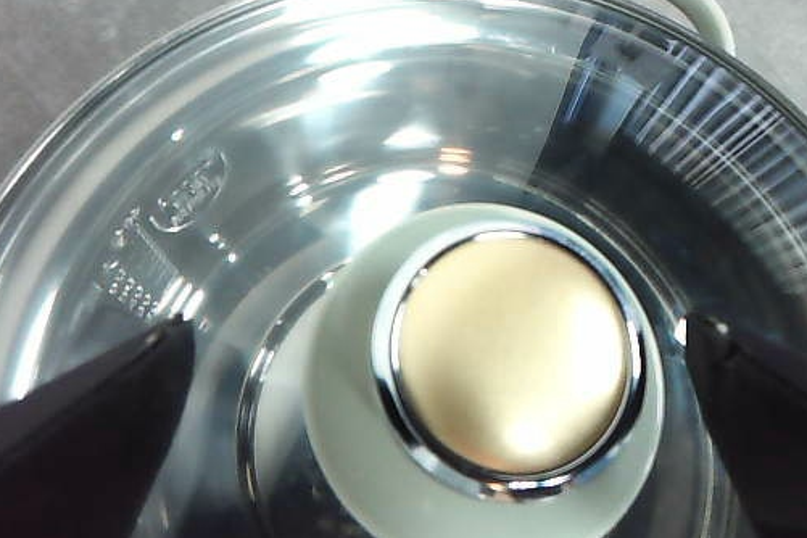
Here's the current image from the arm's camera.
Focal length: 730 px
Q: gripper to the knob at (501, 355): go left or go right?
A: right
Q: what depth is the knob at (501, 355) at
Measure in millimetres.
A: 125 mm
